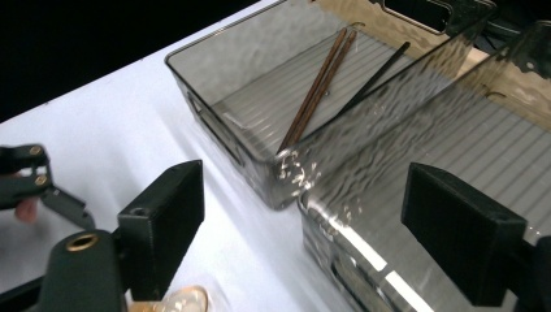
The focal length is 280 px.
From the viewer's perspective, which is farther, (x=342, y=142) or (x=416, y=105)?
(x=416, y=105)

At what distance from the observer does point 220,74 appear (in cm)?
29.9

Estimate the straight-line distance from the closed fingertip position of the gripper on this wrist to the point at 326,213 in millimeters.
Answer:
114

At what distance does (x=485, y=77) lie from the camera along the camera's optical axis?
23.6 cm

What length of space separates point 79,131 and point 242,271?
24.8cm

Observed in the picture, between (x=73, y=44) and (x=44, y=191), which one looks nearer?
(x=44, y=191)

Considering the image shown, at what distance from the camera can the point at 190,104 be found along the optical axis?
0.267 meters

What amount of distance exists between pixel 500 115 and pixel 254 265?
269 mm

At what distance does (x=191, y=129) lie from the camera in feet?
0.987

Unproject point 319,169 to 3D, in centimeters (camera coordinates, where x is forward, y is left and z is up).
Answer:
(22.5, -3.5, -1.1)

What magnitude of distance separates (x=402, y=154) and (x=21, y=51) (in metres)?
0.519

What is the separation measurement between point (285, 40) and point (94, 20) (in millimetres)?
307

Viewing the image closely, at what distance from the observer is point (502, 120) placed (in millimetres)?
266

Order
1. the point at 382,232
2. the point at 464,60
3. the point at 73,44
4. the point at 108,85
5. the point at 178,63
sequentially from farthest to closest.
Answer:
the point at 73,44 > the point at 108,85 > the point at 464,60 > the point at 178,63 > the point at 382,232

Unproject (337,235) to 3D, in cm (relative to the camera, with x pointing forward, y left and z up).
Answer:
(22.1, -4.8, -6.3)

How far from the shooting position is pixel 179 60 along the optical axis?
0.260 metres

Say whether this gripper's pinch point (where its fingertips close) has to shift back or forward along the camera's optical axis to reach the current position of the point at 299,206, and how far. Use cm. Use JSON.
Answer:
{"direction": "forward", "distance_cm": 4.4}

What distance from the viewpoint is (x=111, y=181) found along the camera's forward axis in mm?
274

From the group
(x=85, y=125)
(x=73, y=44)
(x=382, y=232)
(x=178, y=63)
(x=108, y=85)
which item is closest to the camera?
(x=382, y=232)

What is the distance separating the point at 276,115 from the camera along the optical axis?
0.979ft

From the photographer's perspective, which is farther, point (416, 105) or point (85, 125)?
point (85, 125)

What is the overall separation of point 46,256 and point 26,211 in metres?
0.067

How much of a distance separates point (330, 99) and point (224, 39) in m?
0.125

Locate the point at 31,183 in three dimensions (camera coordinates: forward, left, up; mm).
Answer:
(182, 158, -18)

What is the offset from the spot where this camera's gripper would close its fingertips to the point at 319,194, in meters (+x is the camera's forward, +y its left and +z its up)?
(0.062, -0.018, -0.017)

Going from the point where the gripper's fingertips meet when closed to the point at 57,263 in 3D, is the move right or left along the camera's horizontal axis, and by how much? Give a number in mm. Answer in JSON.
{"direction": "left", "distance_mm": 52}

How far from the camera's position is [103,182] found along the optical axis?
274mm
